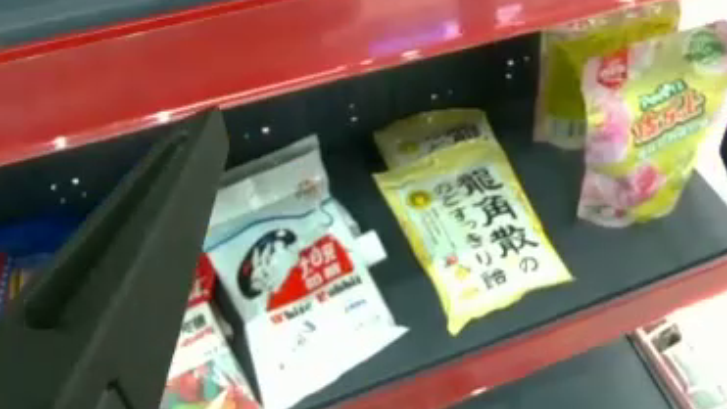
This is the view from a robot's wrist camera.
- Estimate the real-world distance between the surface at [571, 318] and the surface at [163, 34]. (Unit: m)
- roughly 0.475m
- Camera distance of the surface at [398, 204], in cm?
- roughly 64.7cm
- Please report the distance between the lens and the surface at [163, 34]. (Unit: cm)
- roughly 24.1cm
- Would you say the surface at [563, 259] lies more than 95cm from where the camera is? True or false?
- false
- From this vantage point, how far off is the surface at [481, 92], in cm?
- roughly 74.3cm
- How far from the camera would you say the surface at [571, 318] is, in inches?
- roughly 23.4in
